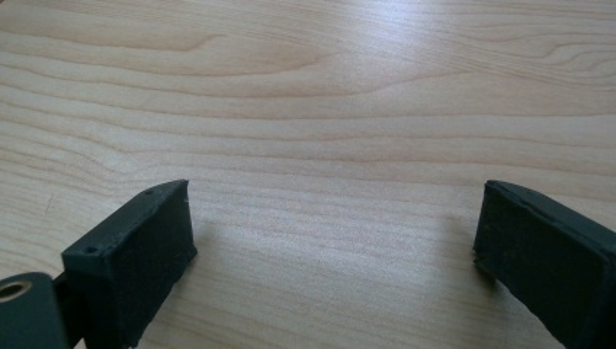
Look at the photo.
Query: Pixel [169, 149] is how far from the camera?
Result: 116 mm
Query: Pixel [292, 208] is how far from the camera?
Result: 105 mm
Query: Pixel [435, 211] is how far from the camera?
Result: 104 mm
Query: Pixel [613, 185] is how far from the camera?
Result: 109 mm
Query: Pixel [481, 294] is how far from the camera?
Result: 92 mm
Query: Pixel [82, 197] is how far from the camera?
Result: 107 mm
